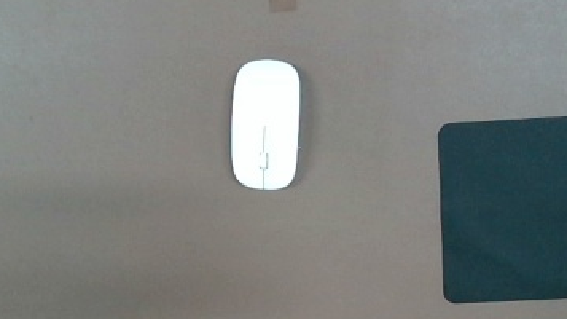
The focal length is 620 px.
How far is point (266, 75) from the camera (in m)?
0.536
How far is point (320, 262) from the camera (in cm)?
56.4
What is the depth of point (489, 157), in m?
0.541
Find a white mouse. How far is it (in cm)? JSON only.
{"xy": [266, 86], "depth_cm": 53.6}
